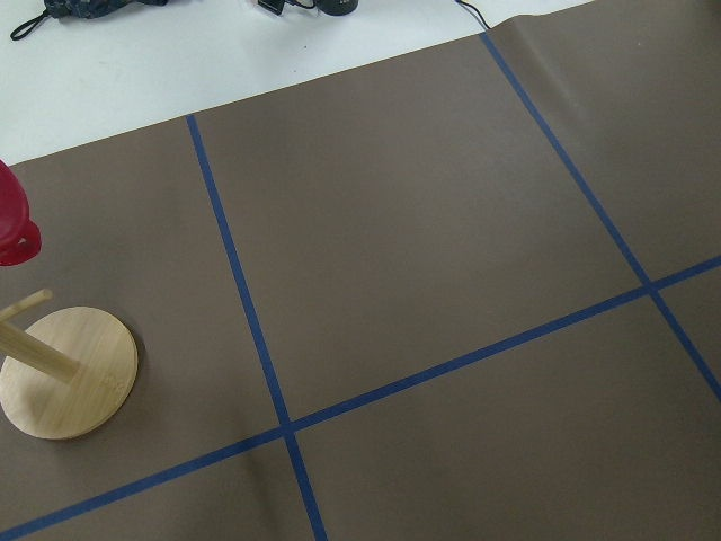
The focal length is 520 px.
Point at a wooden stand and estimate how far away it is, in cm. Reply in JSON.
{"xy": [69, 371], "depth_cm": 48.6}
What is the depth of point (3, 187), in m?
0.278
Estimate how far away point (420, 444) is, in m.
0.483
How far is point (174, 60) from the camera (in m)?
0.795
